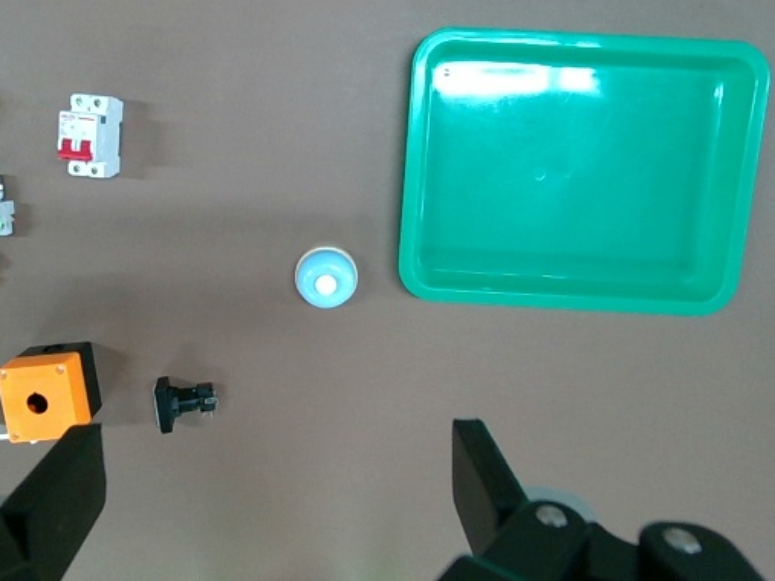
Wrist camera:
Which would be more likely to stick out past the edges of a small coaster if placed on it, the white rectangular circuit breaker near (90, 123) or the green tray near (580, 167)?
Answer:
The green tray
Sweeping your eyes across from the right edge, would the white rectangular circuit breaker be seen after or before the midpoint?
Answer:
After
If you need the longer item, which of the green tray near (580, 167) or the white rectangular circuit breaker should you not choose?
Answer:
The white rectangular circuit breaker
